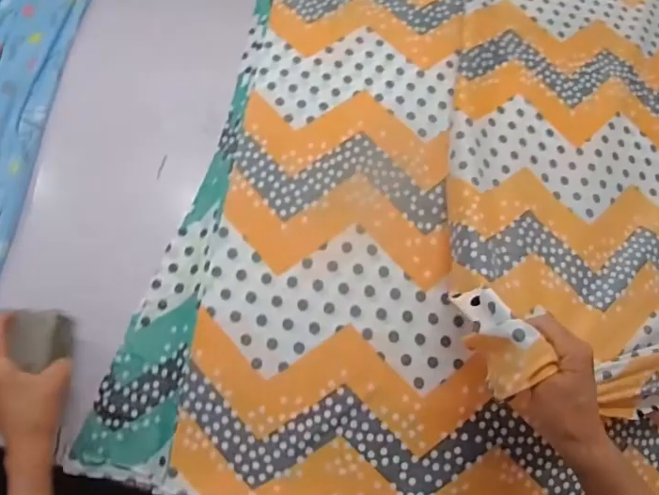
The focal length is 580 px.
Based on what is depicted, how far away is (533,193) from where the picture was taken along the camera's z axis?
630mm

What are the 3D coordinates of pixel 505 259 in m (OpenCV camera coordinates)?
(0.177, 0.016, 0.565)

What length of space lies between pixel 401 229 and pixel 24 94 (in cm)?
51.6

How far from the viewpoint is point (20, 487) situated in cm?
41.8

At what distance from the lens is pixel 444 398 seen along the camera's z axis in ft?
1.838

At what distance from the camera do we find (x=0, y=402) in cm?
45.0

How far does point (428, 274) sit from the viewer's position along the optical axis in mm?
605

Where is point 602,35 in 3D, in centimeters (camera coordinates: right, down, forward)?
(41.4, -29.8, 74.9)

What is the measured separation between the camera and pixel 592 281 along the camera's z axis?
1.874 feet

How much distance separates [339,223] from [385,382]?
0.582 feet

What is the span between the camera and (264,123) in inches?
26.23

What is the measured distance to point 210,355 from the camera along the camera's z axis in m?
0.565

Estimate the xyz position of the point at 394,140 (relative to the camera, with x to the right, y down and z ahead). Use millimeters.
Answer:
(77, -124, 666)

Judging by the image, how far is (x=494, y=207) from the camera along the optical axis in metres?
0.611

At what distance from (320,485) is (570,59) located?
2.049ft
